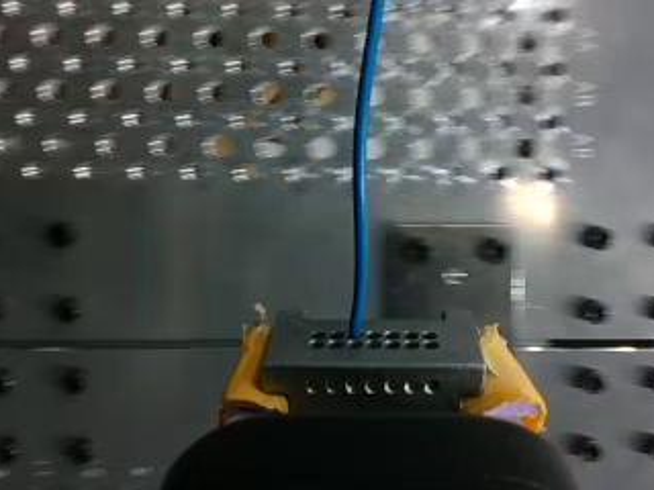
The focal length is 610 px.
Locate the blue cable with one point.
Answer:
(362, 154)

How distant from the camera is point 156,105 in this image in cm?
24.2

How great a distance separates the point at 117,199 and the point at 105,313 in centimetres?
4.7

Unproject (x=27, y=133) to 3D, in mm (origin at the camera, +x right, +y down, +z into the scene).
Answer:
(-114, -42, 244)

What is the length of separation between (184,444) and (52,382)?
59 millimetres

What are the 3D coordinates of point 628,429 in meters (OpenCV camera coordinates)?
(0.128, 0.079, 0.254)

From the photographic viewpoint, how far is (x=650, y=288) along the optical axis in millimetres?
247

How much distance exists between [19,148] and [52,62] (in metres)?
0.04

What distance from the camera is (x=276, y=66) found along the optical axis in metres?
0.24

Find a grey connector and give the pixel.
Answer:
(372, 360)

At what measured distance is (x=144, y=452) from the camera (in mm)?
262

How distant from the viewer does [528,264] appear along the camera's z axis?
0.811 ft

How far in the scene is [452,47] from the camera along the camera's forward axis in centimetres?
23.7

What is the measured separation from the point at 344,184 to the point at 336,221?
0.59 inches

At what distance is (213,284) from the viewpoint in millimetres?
251

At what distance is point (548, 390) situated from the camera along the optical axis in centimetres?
25.3
